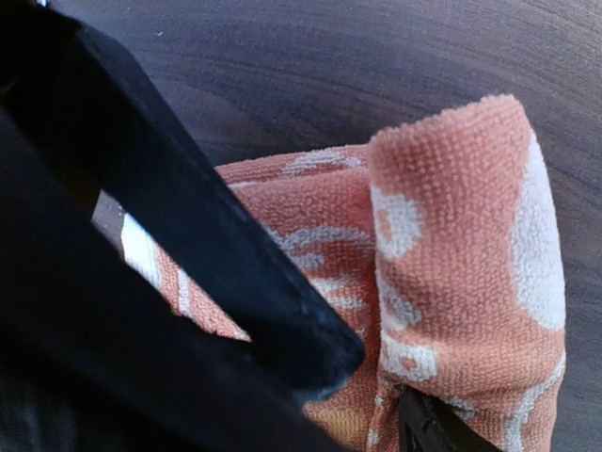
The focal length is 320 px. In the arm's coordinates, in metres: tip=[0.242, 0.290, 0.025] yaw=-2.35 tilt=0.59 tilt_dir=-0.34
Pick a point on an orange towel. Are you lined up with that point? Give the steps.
Orange towel: at (420, 228)
Spot straight below the gripper: (323, 378)
Offset right in the image ~ 0.032 m
Offset up in the image ~ 0.050 m
Image right, in the arm's axes = (cos(yaw), sin(yaw)) = (cos(-2.35), sin(-2.35)) = (-0.703, -0.711)
Image up, in the arm's axes = (-sin(yaw), cos(yaw)) = (0.711, -0.703)
Move = offset right * image right + offset up * image up = 0.032 * (-0.703, -0.711) + 0.050 * (0.711, -0.703) = (0.013, -0.058) m
New position = tip + move = (0.242, 0.290) + (0.013, -0.058) = (0.255, 0.232) m
Length of the move = sqrt(0.013**2 + (-0.058)**2) = 0.059 m
Lined up (within 0.02 m)? 0.059 >= 0.02, so no
